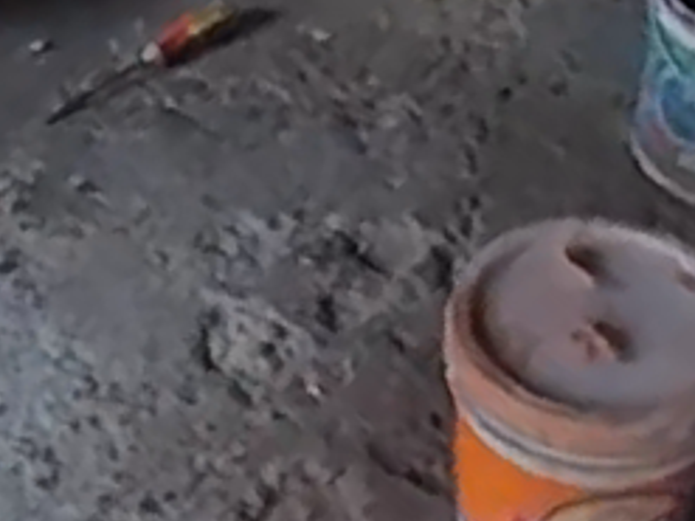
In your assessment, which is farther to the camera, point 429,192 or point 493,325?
point 429,192

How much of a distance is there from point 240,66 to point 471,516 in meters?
0.62

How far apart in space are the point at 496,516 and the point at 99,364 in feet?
1.20

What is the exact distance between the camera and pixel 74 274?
4.518 ft

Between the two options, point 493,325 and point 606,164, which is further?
point 606,164

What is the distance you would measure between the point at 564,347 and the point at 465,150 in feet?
1.56

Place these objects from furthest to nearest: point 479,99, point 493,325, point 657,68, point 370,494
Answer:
point 479,99 → point 657,68 → point 370,494 → point 493,325

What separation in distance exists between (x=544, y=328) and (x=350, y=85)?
0.58 m

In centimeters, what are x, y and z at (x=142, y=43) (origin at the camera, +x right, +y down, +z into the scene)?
(-20.1, -21.2, 158.6)

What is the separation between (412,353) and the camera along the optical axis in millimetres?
1311

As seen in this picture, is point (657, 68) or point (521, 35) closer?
point (657, 68)

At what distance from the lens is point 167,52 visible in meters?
1.61

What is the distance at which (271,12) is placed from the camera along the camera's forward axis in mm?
1649

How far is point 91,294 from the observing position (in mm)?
1360

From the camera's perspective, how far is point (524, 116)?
1.54 metres

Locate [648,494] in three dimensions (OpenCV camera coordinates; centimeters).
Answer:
(19.7, 15.3, 105.4)

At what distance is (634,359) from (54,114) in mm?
697

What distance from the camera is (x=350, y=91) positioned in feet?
5.19

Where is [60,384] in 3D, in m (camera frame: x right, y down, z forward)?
(-0.230, 0.099, 1.286)

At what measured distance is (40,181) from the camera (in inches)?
57.15

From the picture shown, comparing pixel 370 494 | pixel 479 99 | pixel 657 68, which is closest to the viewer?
pixel 370 494

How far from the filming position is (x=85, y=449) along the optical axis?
123.5 centimetres

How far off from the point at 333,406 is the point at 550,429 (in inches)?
11.45
